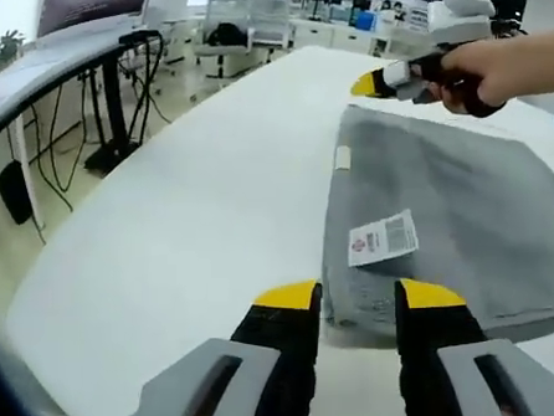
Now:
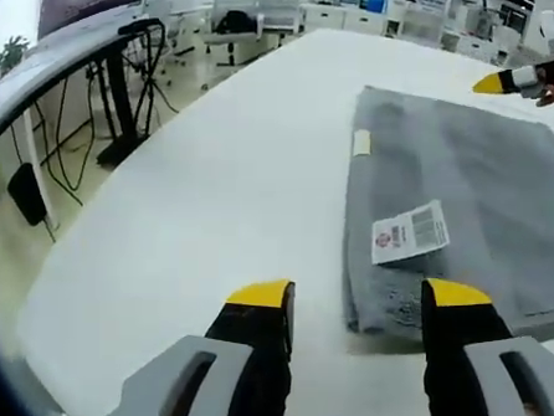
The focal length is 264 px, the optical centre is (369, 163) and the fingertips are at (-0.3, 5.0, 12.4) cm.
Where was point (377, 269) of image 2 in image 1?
[353, 271]
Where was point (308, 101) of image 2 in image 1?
[295, 116]
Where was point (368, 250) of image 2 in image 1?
[345, 254]
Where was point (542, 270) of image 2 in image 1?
[512, 275]
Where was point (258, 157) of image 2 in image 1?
[247, 167]
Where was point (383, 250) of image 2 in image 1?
[358, 254]
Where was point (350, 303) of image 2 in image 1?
[328, 301]
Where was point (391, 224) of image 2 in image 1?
[366, 231]
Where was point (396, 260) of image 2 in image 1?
[370, 263]
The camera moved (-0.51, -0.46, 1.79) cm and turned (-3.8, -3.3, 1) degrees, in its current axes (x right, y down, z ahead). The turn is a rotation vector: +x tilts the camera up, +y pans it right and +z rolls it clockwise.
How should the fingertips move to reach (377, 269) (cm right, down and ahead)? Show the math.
Match in image 1: (353, 271)
Lens distortion: small
Corrected for the turn = (353, 271) rotated by (3.8, 3.3, -1) degrees = (370, 251)
Shift in y = 251 - 269 = -18 px
Pixels from centre = 251 - 163 = 88 px
Depth = (focal length · move down - pixels from centre · move ahead) / shift = (264 · (-0.46) - 88 · 1.79) / (-18) = (-121.44 - 157.52) / (-18) = -278.96 / (-18) = 15.5 cm
Right of the camera ≈ 0.5 cm
Down from the camera ≈ 6.6 cm
Offset = (right, down, depth) - fingertips = (0.5, 6.6, 15.5) - (-0.3, 5.0, 12.4) = (0.8, 1.6, 3.1) cm
Would closing now pinch that exact spot? no
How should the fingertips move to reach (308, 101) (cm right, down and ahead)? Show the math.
Match in image 1: (295, 116)
Lens distortion: small
Corrected for the turn = (295, 116) rotated by (3.8, 3.3, -1) degrees = (309, 100)
Shift in x = 309 - 308 = 1 px, too small to triangulate
Depth ≈ 33.7 cm
Right of the camera ≈ -8.1 cm
Down from the camera ≈ -8.2 cm
Offset = (right, down, depth) - fingertips = (-8.1, -8.2, 33.7) - (-0.3, 5.0, 12.4) = (-7.8, -13.2, 21.3) cm
Would closing now pinch that exact spot? no
